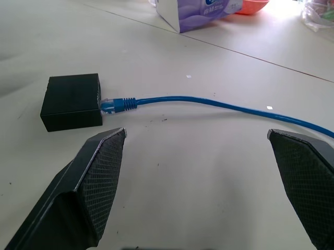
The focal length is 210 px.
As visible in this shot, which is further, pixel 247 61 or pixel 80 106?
pixel 247 61

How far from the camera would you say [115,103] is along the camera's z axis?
0.547 feet

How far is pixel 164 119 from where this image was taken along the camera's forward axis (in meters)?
0.169

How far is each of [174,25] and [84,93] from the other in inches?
7.95

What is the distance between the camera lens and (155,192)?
122 millimetres

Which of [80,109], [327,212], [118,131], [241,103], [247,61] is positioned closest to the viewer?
[327,212]

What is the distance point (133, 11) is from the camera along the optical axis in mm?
350

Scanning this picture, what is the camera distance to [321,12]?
35.0cm

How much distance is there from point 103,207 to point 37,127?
0.114m

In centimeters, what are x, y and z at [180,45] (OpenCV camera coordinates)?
(2.2, -10.4, 26.9)

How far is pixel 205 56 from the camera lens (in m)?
0.253

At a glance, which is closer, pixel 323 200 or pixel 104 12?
pixel 323 200

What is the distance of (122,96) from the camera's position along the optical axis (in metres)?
0.186

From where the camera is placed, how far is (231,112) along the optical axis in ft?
0.596

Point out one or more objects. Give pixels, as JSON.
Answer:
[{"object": "blue Ethernet cable", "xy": [219, 105]}]

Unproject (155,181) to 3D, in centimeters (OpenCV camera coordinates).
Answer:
(-0.5, 3.5, 12.7)

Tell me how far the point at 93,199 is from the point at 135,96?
0.434 feet

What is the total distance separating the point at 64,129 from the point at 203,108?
0.115m
